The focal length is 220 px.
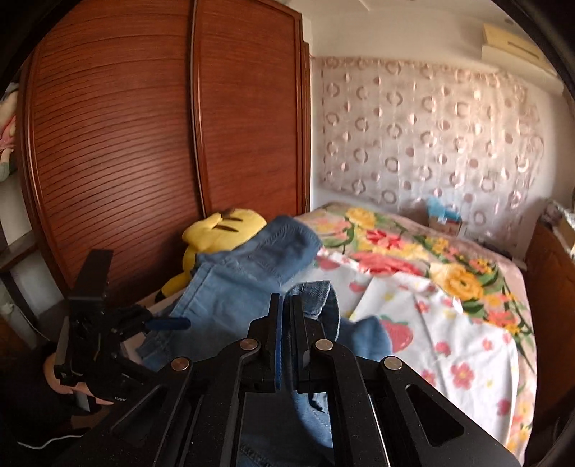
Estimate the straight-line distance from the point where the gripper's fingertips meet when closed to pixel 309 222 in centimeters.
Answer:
106.6

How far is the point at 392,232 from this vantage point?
44.44 inches

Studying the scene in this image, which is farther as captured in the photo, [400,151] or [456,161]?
[400,151]

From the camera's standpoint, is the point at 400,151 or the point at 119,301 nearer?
the point at 119,301

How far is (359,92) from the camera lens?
1.654 m

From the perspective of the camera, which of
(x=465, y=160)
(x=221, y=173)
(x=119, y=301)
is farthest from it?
(x=465, y=160)

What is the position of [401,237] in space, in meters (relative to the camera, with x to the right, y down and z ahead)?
(0.643, -0.062, 1.090)

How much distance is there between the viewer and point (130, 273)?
74.5 cm

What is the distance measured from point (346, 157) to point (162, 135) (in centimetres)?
184.2

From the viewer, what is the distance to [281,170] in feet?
4.081

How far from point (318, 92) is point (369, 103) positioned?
1.941ft

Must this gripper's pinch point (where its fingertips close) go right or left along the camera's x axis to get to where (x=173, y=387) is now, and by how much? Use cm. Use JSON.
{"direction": "left", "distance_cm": 3.6}

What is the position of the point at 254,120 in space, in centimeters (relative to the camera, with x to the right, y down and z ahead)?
(-14.4, -63.5, 96.8)

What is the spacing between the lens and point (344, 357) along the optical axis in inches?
2.70

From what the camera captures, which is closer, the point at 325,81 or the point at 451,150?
the point at 451,150

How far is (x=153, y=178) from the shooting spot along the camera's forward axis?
71.4 cm

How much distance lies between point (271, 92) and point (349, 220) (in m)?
0.838

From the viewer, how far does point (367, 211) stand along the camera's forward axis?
4.459 ft

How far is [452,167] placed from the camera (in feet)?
4.659

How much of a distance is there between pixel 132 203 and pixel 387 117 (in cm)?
205.0

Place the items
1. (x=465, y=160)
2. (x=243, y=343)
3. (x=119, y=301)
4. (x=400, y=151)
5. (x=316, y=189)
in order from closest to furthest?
(x=243, y=343) < (x=119, y=301) < (x=465, y=160) < (x=400, y=151) < (x=316, y=189)

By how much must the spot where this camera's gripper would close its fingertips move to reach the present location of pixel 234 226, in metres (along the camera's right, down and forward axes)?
(-0.179, -0.118, 0.662)

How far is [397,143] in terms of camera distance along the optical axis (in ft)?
5.477

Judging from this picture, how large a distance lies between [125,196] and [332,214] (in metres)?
1.071

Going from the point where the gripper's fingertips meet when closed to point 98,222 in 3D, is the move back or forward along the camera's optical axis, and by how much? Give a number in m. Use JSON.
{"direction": "forward", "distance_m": 0.458}

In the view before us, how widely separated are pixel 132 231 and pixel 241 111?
716 millimetres

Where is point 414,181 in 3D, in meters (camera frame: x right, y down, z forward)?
(1.199, -0.612, 1.718)
